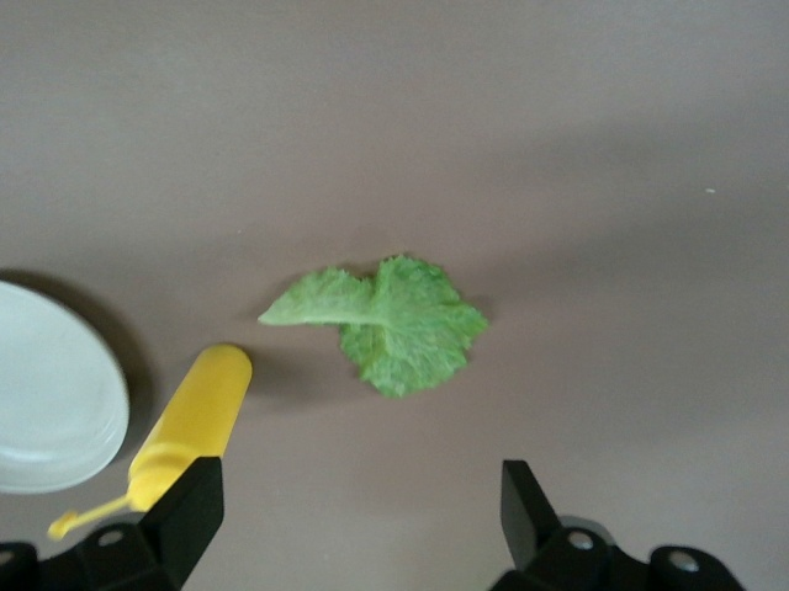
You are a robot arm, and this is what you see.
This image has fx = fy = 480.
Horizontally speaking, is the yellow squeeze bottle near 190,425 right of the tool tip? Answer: No
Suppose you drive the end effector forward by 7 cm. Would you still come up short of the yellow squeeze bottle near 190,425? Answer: Yes
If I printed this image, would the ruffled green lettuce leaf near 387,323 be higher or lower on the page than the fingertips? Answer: Higher
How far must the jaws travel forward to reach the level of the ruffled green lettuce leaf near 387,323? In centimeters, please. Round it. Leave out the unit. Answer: 21
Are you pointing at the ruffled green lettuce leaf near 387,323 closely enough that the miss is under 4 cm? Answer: Yes
